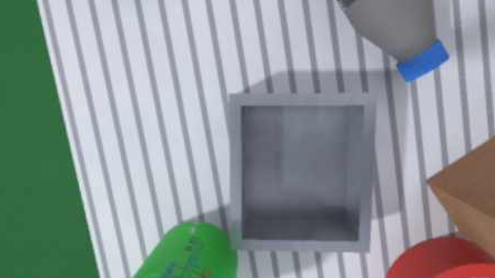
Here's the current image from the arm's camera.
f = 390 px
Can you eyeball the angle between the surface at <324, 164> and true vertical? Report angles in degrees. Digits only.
90
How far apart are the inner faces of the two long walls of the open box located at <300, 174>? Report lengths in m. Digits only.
0.076
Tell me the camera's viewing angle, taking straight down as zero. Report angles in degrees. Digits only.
7
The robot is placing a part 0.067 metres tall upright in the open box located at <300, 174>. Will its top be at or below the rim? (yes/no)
No.
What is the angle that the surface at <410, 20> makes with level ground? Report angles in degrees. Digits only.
22
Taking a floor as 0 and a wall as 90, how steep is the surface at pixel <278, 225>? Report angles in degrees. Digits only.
90
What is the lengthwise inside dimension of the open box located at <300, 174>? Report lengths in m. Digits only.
0.087
